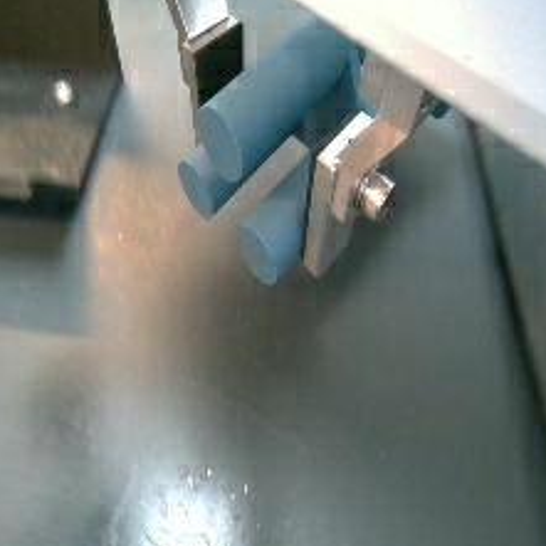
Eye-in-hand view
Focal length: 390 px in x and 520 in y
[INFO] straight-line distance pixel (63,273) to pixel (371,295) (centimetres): 14.0
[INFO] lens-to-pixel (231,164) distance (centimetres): 11.8
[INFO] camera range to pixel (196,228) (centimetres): 18.5
